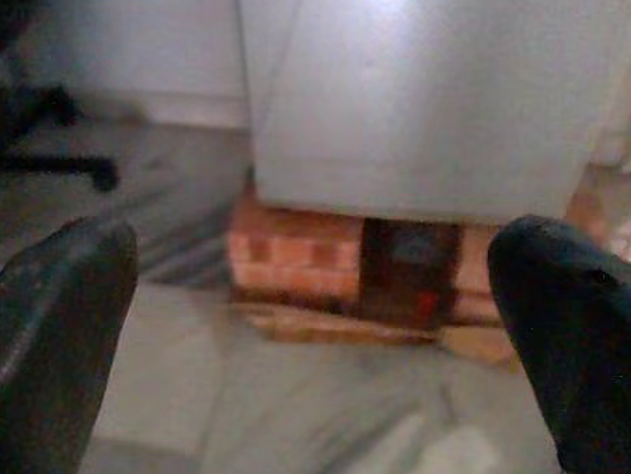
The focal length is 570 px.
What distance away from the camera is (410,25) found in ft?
2.169

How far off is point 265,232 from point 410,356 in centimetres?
29.9

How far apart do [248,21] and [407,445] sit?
0.608 m

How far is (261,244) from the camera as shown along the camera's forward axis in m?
0.848

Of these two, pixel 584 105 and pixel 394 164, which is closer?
pixel 584 105

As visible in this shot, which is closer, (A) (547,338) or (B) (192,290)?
(A) (547,338)

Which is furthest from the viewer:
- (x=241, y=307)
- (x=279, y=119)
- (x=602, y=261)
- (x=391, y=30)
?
(x=241, y=307)

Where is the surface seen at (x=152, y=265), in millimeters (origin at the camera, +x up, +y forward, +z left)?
(-52, 1010, 293)

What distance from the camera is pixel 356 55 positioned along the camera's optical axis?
2.276ft

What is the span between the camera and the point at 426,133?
2.500 ft

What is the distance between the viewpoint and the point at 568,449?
8.2 centimetres

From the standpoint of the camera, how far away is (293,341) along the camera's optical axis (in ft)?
3.020

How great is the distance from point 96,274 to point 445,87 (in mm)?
689

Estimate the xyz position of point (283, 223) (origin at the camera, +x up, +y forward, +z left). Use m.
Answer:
(0.020, 0.853, 0.048)

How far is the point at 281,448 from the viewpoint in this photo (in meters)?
0.814

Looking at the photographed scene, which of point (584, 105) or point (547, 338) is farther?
point (584, 105)

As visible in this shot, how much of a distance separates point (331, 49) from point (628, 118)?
0.750 metres

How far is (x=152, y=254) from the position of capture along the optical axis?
1.026m

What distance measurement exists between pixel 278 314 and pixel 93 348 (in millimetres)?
830

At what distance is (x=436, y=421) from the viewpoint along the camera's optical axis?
84.2 cm

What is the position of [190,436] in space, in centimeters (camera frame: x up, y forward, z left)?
(-28.7, 82.1, 18.1)

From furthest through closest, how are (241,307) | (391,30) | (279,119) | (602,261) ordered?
(241,307) > (279,119) > (391,30) > (602,261)
